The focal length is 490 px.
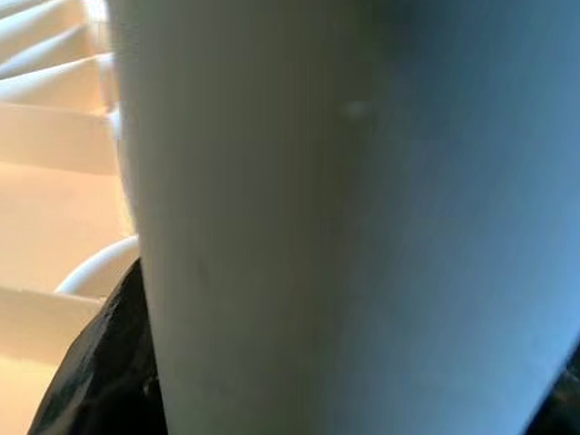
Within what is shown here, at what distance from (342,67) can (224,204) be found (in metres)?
0.02

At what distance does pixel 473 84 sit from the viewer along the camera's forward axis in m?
0.04

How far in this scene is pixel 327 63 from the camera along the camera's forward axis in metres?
0.04

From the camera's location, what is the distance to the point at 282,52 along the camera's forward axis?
1.64 inches

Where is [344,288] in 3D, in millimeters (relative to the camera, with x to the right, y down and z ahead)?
(5, 7, 51)

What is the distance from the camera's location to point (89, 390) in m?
0.06

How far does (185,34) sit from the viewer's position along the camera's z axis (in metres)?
0.05

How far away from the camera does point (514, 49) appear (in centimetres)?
4.2

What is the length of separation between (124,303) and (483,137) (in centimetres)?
5.0

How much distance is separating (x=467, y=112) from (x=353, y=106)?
0.033ft

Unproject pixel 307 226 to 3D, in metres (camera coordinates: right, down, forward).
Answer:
(0.002, 0.001, 0.048)

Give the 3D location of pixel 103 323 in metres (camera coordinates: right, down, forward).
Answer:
(-0.025, 0.015, 0.066)

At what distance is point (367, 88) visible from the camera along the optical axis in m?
0.04

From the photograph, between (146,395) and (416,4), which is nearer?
(416,4)

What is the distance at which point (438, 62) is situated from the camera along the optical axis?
0.04 metres

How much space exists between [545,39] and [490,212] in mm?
16

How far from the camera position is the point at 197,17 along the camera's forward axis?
4.4 centimetres
